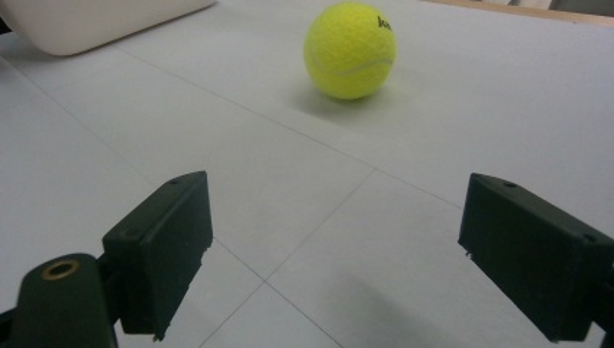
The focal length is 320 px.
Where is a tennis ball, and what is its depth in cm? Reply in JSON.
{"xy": [351, 44], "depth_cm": 20.2}
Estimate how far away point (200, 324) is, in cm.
13.2
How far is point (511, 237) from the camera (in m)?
0.079
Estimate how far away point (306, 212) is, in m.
0.172
